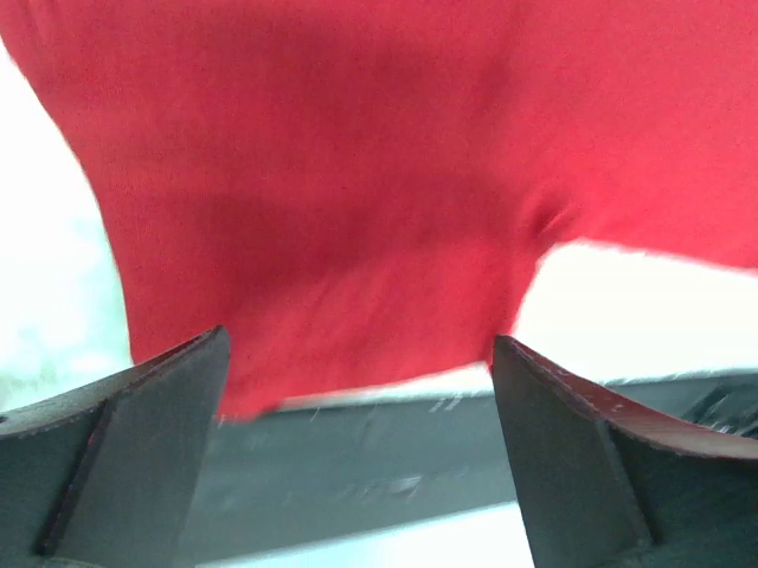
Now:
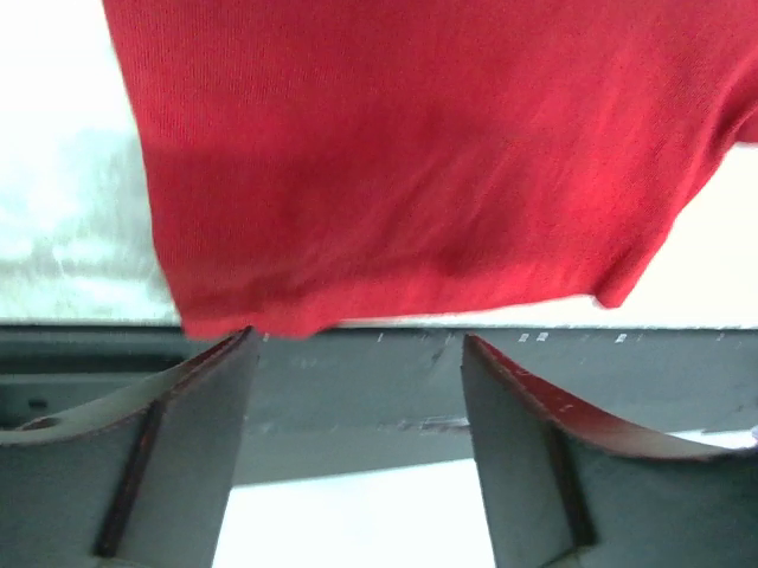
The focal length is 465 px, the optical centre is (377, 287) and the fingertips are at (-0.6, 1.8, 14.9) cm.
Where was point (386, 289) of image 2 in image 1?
[313, 371]
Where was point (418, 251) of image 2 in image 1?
[331, 343]
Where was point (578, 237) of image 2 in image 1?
[458, 318]
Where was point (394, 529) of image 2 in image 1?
out of view
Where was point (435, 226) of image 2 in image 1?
[340, 324]
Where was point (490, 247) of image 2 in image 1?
[389, 333]
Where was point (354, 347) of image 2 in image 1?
[293, 427]
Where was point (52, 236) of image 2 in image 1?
[57, 357]
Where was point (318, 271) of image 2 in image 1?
[256, 364]
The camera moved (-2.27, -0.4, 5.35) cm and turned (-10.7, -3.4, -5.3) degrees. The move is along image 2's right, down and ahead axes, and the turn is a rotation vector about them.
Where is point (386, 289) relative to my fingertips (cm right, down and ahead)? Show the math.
Same point in image 1: (313, 371)
Lens distortion: small
Without the rotation = (313, 371) rotated by (10.7, 3.4, 5.3) degrees = (338, 278)
Shift in x = 338 - 386 = -48 px
Pixels from centre = 338 - 377 = -39 px
Depth = (focal length * move right - pixels from centre * move ahead) / shift = (465 * (-2.27) - (-39) * 5.35) / (-48) = (-1055.55 - (-208.65)) / (-48) = -846.9 / (-48) = 17.6 cm
Right of the camera = (x - centre x) * depth / focal length = (386 - 377) * 17.6 / 465 = 0.3 cm
Down from the camera = (y - centre y) * depth / focal length = (289 - 287) * 17.6 / 465 = 0.1 cm
Offset = (right, down, depth) - fingertips = (0.3, 0.1, 17.6) - (-0.6, 1.8, 14.9) = (0.9, -1.7, 2.7) cm
Between the fingers? no
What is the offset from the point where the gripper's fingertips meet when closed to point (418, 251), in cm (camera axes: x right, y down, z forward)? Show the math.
Same point in image 1: (331, 343)
Lens distortion: small
Without the rotation = (331, 343) rotated by (10.7, 3.4, 5.3) degrees = (358, 253)
Shift in x = 358 - 418 = -60 px
Pixels from centre = 358 - 377 = -19 px
Depth = (focal length * move right - pixels from centre * move ahead) / shift = (465 * (-2.27) - (-19) * 5.35) / (-60) = (-1055.55 - (-101.65)) / (-60) = -953.9 / (-60) = 15.9 cm
Right of the camera = (x - centre x) * depth / focal length = (418 - 377) * 15.9 / 465 = 1.4 cm
Down from the camera = (y - centre y) * depth / focal length = (251 - 287) * 15.9 / 465 = -1.2 cm
Offset = (right, down, depth) - fingertips = (1.4, -1.2, 15.9) - (-0.6, 1.8, 14.9) = (2.0, -3.0, 1.0) cm
Between the fingers? no
